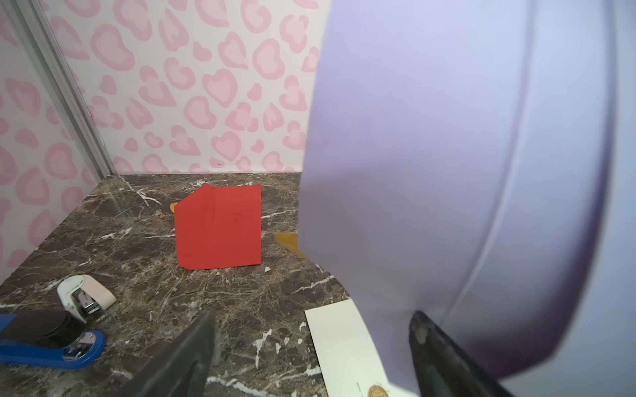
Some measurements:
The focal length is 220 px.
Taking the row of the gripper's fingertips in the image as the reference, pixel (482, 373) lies below it.
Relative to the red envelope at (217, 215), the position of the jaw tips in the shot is lower.
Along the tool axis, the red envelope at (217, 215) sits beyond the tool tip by 32.0 cm.
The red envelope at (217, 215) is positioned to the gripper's left.
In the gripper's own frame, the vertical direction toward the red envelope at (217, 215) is down.
